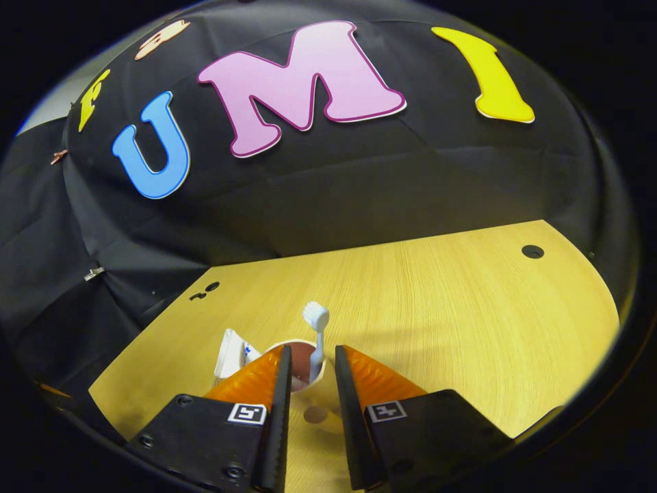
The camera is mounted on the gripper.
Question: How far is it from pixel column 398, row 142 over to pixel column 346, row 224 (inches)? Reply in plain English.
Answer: Measured point to point, pixel column 398, row 142 and pixel column 346, row 224 are 9.4 in apart.

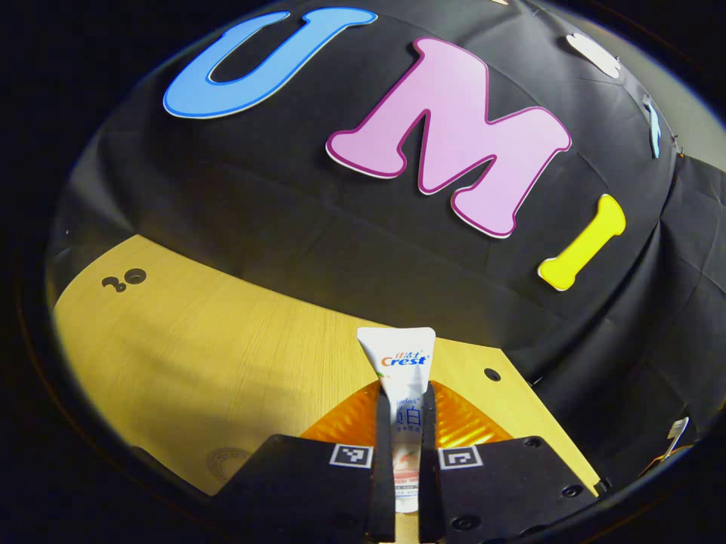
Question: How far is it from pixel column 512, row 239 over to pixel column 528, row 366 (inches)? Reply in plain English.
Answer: Measured point to point, pixel column 512, row 239 and pixel column 528, row 366 are 22.2 in apart.

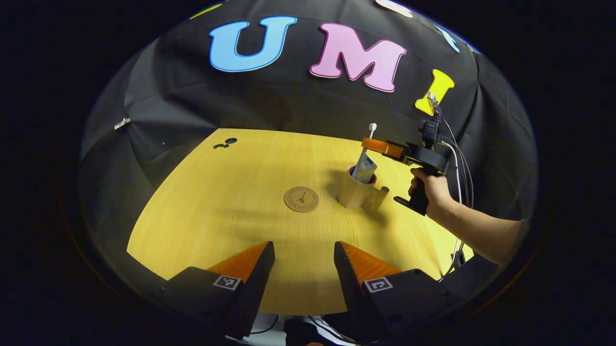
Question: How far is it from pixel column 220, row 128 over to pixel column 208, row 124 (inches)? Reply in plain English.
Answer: Measured point to point, pixel column 220, row 128 and pixel column 208, row 124 are 2.6 in apart.

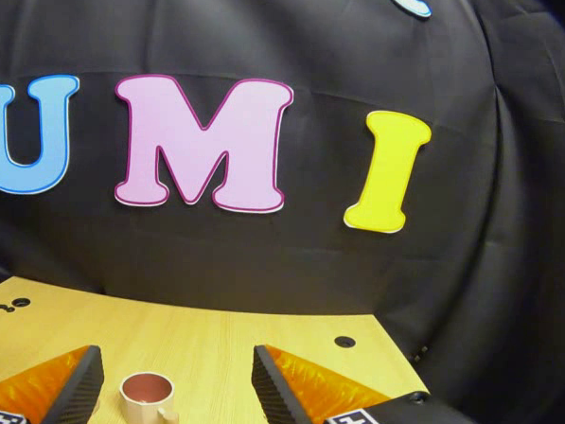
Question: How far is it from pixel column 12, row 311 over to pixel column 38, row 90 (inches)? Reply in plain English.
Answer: Measured point to point, pixel column 12, row 311 and pixel column 38, row 90 are 24.6 in apart.

